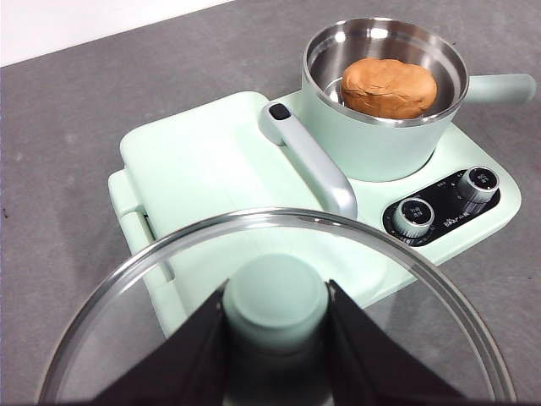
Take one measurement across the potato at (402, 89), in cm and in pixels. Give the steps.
Real size ≈ 9.2 cm
Opposite edges: (341, 85), (437, 92)
Size in pixels = √((437 - 341)² + (92 - 85)²) = 96 px
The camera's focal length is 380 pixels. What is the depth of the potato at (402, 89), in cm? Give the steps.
Distance = focal length × real size / size in pixels = 380 × 9.2 / 96 = 36.4 cm
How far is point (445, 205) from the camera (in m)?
0.380
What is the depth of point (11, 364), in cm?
34.6
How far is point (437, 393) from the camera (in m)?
0.067
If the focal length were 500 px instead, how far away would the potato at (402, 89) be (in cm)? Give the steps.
Distance = focal length × real size / size in pixels = 500 × 9.2 / 96 = 47.9 cm
